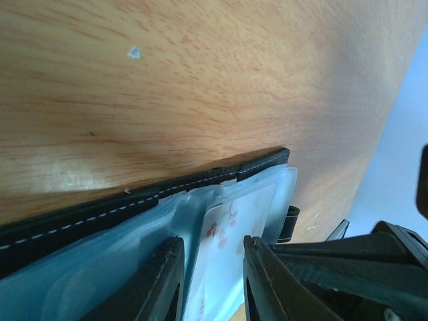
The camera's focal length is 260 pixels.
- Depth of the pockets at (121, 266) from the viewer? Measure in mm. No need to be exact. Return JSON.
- {"result_mm": 74}
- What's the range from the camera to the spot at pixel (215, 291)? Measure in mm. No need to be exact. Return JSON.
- {"result_mm": 133}
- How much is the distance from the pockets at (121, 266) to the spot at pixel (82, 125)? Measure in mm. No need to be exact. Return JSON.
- {"result_mm": 41}
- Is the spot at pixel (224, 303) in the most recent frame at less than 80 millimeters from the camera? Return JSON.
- {"result": false}
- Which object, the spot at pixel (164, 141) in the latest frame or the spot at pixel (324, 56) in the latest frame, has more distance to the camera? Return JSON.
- {"result": "spot at pixel (324, 56) in the latest frame"}
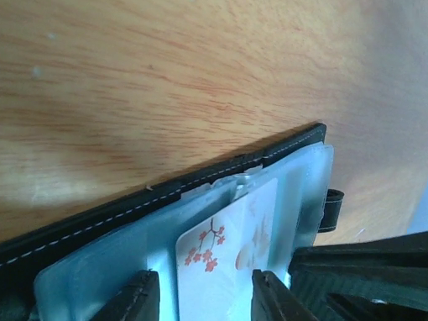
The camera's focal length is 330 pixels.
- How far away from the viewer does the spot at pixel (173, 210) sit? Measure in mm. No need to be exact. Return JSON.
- {"result_mm": 96}
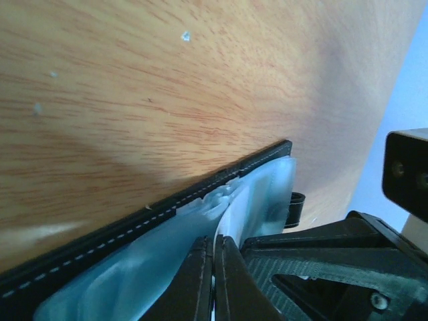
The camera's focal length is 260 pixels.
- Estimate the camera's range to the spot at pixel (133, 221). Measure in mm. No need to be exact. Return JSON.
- {"result_mm": 79}
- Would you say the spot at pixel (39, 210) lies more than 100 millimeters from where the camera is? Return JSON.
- {"result": false}
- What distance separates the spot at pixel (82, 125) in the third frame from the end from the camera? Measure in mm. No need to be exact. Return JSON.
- {"result_mm": 59}
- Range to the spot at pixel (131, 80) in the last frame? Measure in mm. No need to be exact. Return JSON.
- {"result_mm": 66}
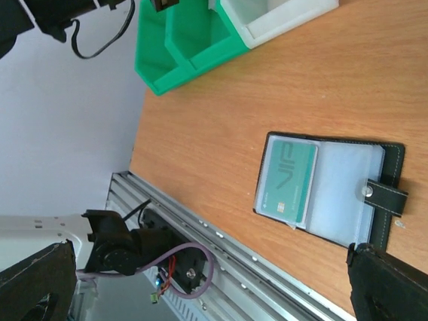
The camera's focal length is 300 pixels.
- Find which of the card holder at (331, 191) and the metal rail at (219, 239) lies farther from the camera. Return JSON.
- {"result": "metal rail"}
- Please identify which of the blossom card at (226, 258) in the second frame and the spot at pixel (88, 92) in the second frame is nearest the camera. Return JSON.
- {"result": "spot at pixel (88, 92) in the second frame"}
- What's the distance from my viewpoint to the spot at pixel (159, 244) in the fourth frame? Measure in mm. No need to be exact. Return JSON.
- {"result_mm": 476}
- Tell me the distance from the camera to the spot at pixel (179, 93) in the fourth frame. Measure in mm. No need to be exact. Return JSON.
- {"result_mm": 556}
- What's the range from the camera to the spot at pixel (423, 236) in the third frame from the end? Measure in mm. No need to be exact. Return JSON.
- {"result_mm": 155}
